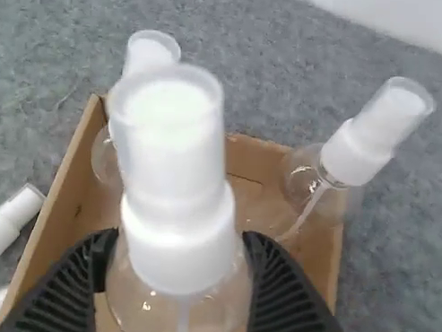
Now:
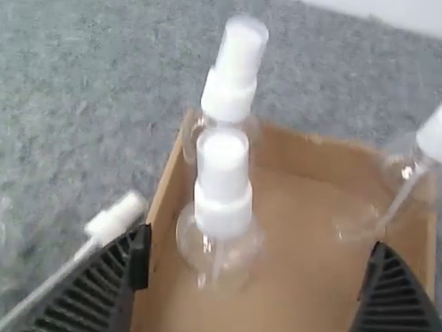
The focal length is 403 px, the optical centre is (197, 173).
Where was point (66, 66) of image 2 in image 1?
out of view
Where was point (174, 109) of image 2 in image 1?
[86, 88]
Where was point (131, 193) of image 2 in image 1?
[27, 188]
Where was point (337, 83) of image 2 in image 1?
[263, 69]
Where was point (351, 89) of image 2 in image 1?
[277, 76]
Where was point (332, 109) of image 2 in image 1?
[255, 96]
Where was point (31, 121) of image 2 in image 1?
out of view
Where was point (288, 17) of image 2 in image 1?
out of view
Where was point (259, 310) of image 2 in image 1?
hidden
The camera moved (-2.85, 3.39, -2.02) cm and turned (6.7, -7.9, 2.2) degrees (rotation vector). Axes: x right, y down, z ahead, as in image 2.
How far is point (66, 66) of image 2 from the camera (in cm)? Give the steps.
Match in image 1: out of view, so can't triangulate
Estimated depth: about 44.7 cm
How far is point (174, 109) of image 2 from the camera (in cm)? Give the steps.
Match in image 1: (86, 88)
Lens distortion: small
Without the rotation = (86, 88) rotated by (-6.7, 7.9, -2.2) degrees = (143, 141)
Disparity in y = 141 - 109 = 32 px
Pixels from centre = 141 - 173 = -32 px
Depth = (focal length * move down - pixels from centre * move ahead) / disparity = (403 * 3.39 - (-32) * (-2.02)) / 32 = (1366.17 - 64.64) / 32 = 1301.53 / 32 = 40.7 cm
